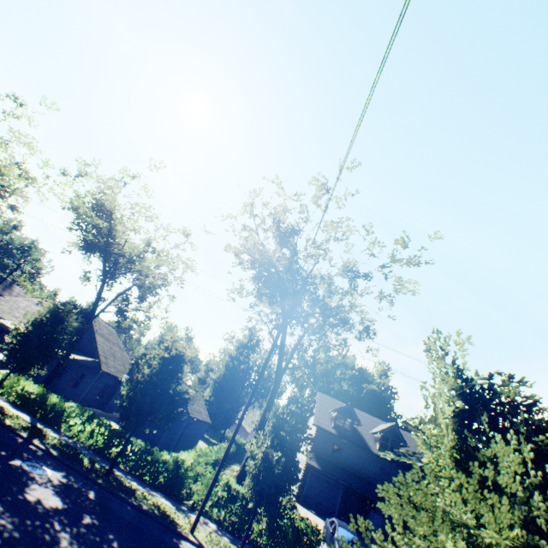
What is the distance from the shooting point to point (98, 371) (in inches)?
1070

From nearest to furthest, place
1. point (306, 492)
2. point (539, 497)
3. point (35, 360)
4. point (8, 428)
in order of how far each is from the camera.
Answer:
point (539, 497) < point (8, 428) < point (35, 360) < point (306, 492)

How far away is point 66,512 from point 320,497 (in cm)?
2514

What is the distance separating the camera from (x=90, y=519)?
921 cm

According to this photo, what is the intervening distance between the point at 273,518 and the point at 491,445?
42.5 ft

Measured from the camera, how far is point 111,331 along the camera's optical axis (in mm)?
33125

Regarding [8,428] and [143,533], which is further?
[8,428]

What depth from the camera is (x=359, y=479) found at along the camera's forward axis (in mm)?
26953

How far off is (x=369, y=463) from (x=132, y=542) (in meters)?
26.0

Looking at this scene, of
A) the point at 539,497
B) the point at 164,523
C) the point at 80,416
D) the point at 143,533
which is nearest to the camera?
the point at 539,497

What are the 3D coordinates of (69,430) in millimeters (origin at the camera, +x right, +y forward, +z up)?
(-11908, 15977, -9112)

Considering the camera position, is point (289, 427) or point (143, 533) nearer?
point (143, 533)

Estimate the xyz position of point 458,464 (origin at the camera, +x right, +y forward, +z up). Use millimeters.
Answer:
(2975, 4418, -3072)

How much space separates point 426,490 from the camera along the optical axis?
3762mm

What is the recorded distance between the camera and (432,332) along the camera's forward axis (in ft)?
19.1

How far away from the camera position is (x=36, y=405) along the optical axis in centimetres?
1666

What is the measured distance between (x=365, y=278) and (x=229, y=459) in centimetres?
3746

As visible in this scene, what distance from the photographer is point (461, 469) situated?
4.29 metres

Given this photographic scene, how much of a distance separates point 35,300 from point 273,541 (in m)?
38.1

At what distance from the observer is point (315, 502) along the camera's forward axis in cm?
2638

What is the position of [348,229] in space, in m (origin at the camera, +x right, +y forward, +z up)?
(5.12, 18.72, 3.01)

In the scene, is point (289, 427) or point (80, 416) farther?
point (80, 416)

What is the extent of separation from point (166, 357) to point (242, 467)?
10297 millimetres
